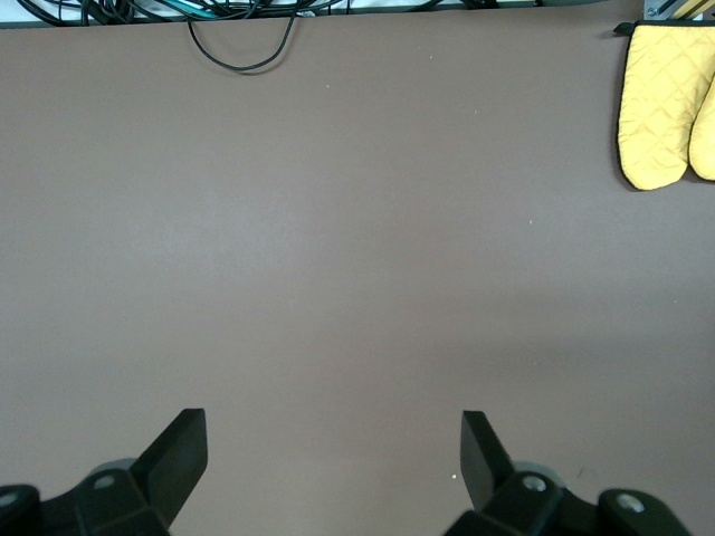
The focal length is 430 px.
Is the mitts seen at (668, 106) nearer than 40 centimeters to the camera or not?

no

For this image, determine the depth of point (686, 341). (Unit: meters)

0.63

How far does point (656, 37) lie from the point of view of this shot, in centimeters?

61

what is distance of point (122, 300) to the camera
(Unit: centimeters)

65

